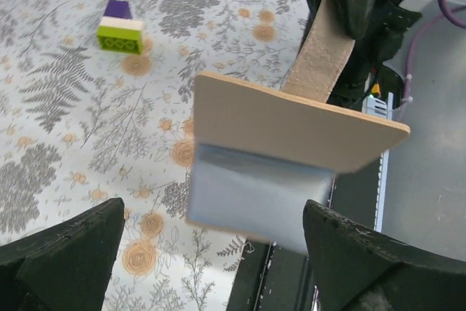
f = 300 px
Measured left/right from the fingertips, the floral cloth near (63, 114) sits 21 centimeters to the left.
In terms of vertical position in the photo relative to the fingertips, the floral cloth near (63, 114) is further up.
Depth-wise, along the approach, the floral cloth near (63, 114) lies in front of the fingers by 25 centimeters.
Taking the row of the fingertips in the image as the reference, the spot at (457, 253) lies below it.
